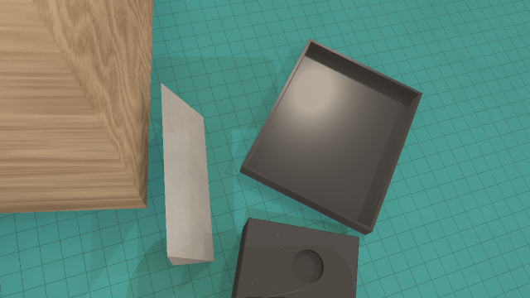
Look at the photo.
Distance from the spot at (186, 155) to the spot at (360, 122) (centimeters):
13.2
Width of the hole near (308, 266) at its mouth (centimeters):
1.8
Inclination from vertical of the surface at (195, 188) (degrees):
26
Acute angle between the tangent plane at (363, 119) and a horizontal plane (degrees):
0
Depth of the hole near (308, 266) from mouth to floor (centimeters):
0.5
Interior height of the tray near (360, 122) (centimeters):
1.1
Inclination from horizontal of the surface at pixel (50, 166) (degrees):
90
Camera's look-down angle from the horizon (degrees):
68
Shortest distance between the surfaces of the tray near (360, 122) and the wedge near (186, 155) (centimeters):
2.2
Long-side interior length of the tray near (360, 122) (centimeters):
11.2
